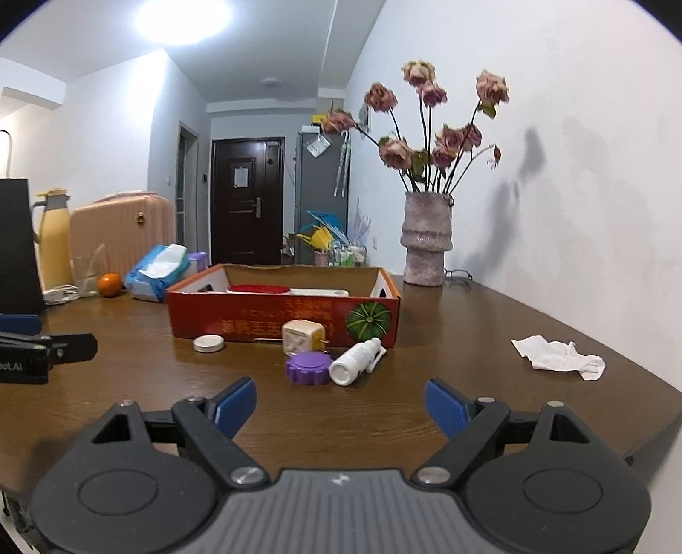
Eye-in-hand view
Tell me the distance between the camera and pixel 278,82. -> 11.0 ft
Guess how far pixel 411,101 is from the lens. -> 4.3 ft
I'm wondering how far pixel 355,93 is from pixel 484,333. -> 10.2 ft
please estimate depth for pixel 132,321 -> 1.6 ft
